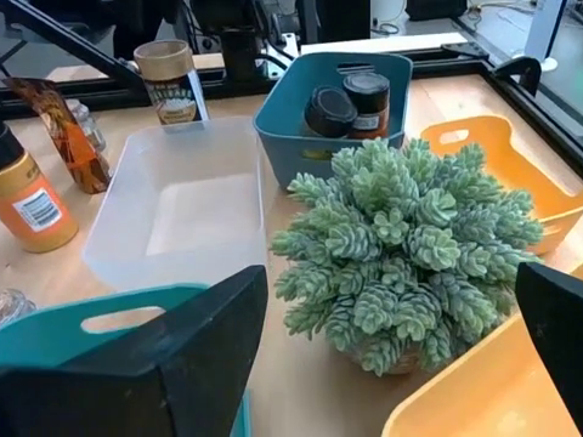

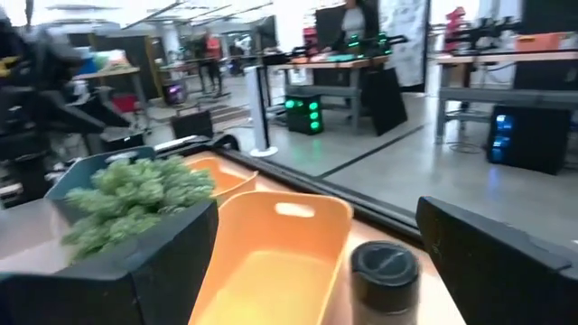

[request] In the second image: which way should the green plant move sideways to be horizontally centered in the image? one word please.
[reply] Right.
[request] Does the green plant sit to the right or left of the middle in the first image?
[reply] Right.
